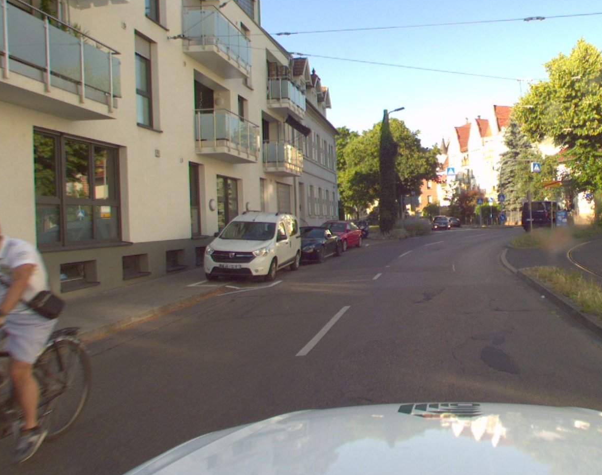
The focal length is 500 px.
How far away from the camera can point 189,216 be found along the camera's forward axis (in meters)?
16.8

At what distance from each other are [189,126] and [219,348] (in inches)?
441

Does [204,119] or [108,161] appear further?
[204,119]

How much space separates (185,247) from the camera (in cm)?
1648

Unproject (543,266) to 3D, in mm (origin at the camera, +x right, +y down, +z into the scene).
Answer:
(6471, 817, 12396)

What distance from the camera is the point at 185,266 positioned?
16.6 m

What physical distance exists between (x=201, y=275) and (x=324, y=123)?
21933mm

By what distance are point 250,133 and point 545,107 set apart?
19.1m

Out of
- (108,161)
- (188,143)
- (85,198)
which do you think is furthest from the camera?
(188,143)

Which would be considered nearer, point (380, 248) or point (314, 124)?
point (380, 248)

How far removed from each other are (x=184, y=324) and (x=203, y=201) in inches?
350

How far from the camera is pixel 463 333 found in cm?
651

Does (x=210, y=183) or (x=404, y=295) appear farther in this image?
(x=210, y=183)

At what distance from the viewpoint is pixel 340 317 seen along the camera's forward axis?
8323mm

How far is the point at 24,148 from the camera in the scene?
35.7 feet

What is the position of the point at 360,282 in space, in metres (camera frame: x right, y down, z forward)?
(1.53, 1.11, 12.50)

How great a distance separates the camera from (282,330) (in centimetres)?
783

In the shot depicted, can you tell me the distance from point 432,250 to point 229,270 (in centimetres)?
1069

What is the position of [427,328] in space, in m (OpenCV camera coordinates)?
(1.81, 1.29, 7.00)

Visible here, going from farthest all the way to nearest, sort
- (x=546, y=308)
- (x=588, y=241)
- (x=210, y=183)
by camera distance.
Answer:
(x=588, y=241) > (x=210, y=183) > (x=546, y=308)

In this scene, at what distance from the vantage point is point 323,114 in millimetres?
38804

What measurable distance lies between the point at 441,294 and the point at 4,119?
28.0ft

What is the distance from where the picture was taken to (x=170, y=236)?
51.7 ft
